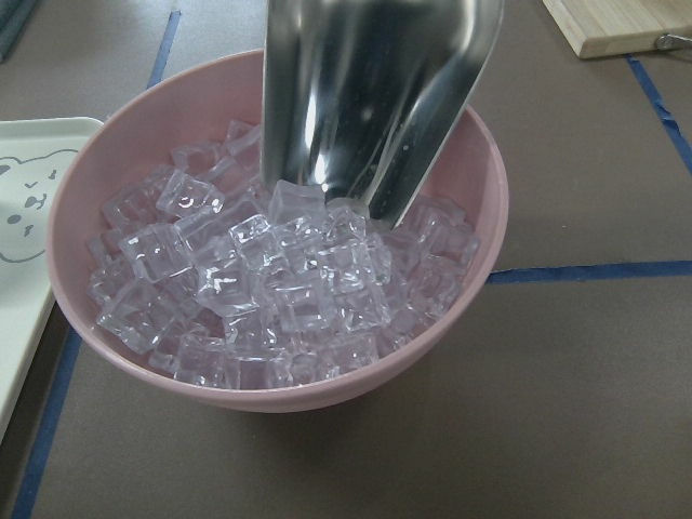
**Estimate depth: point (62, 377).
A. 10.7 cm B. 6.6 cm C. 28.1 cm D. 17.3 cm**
C

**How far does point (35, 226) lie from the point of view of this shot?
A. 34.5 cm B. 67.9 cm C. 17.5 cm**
A

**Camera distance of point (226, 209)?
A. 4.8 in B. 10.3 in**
B

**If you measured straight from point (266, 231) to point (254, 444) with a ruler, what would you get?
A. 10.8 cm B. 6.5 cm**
A

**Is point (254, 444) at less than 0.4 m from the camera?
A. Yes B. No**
A

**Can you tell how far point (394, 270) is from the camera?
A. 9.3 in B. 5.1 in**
A

